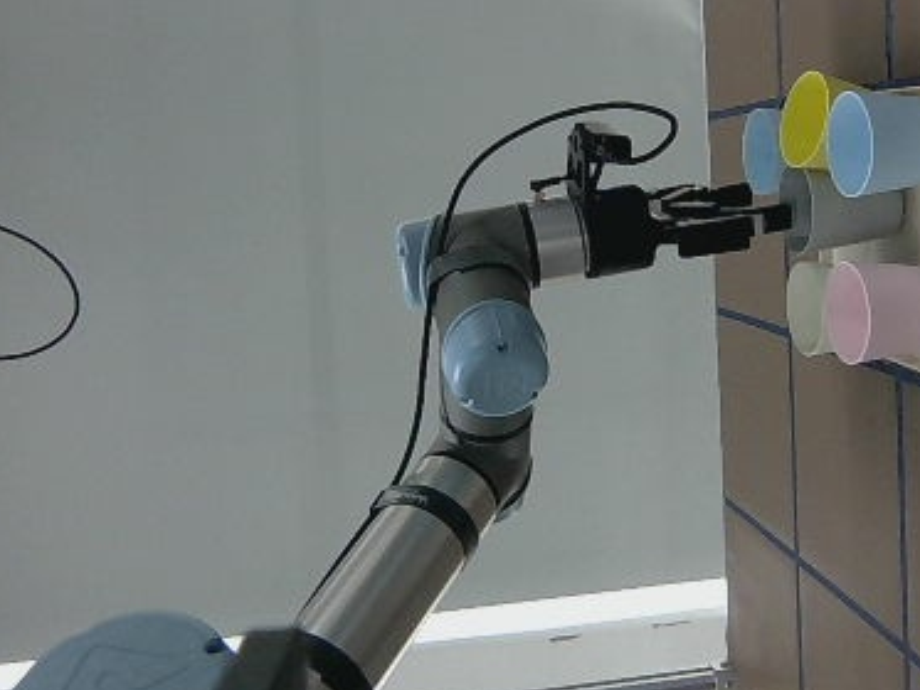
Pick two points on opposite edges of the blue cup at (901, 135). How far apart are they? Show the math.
Physical size ~ 6.7 cm
Edge pixels: (901, 94), (901, 188)
Size in the image = 188 - 94 = 94 px
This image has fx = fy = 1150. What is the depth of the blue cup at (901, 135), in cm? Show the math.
Depth = focal length * physical size / size in the image = 1150 * 6.7 / 94 = 82.0 cm
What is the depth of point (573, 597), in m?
2.739
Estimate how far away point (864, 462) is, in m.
1.029
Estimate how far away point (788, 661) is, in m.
1.245
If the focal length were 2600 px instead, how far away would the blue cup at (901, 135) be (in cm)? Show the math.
Depth = focal length * physical size / size in the image = 2600 * 6.7 / 94 = 185.3 cm
